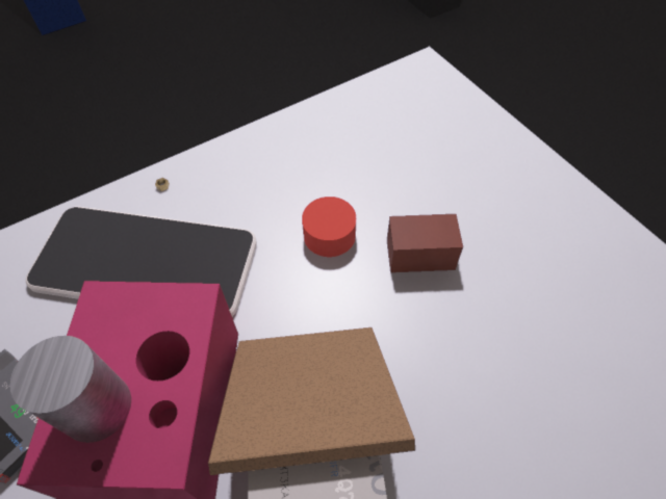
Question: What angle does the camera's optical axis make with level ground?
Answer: 56 deg

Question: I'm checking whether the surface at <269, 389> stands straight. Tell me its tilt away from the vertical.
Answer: 47 deg

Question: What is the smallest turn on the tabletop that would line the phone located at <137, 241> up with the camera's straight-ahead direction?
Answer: 79 deg

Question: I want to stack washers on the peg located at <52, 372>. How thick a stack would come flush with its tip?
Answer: 5cm

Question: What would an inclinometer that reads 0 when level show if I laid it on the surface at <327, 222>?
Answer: 0 deg

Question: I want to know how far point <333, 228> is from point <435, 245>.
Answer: 7cm

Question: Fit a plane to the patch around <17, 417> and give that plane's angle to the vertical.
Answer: 90 deg

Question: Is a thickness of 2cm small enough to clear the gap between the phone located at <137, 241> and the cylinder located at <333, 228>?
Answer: yes

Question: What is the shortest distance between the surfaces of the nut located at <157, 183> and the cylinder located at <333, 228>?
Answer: 12cm

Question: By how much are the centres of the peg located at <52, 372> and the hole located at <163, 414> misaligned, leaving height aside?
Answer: 3cm

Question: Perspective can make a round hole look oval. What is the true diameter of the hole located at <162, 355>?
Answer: 3cm

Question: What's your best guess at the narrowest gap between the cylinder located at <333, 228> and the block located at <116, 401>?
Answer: 8cm

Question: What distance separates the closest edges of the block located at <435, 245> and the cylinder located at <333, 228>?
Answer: 2cm

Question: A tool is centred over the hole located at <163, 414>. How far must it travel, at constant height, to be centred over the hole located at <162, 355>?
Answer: 3cm

